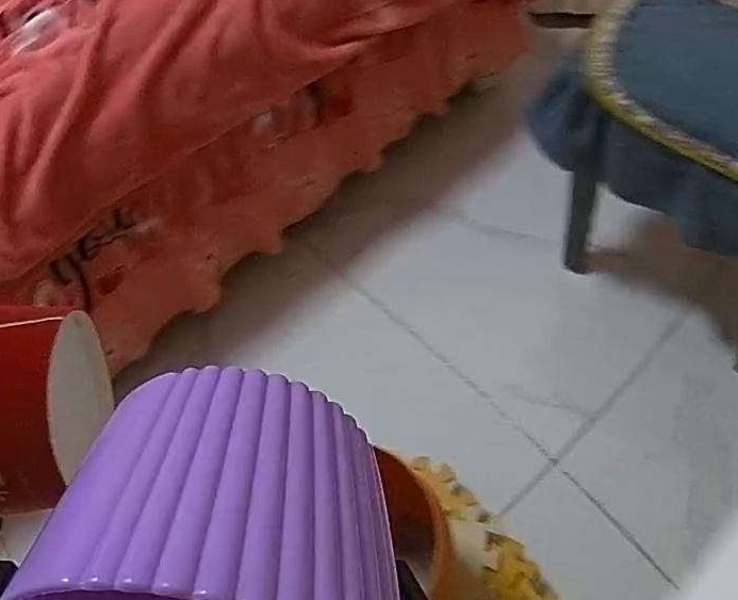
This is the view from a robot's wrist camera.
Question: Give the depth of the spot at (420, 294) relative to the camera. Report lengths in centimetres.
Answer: About 113.0cm.

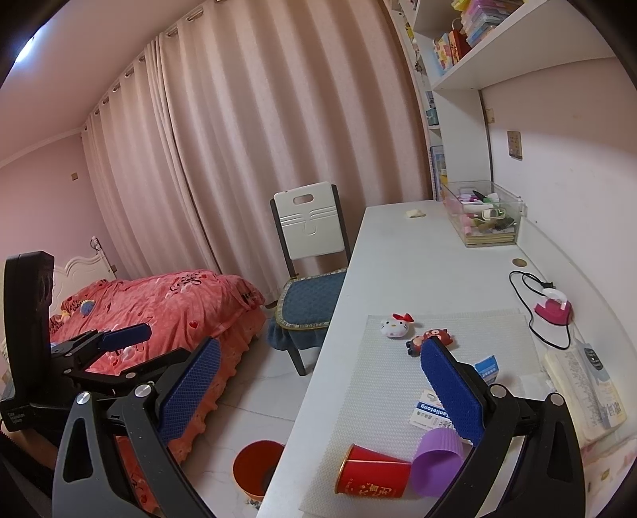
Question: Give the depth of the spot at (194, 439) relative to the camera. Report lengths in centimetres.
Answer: About 96.2cm.

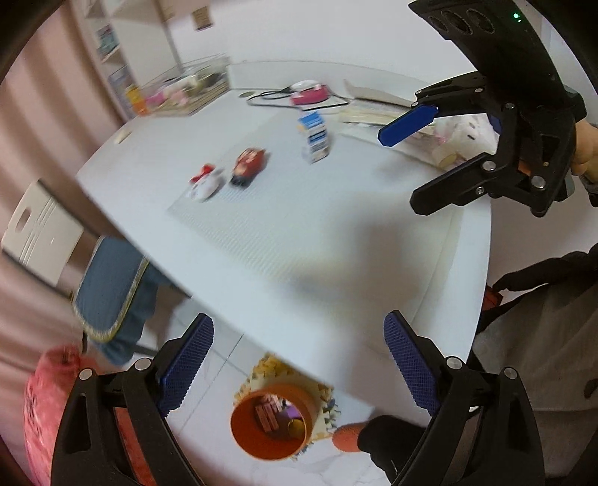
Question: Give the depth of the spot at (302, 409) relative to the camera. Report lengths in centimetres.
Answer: About 51.1cm.

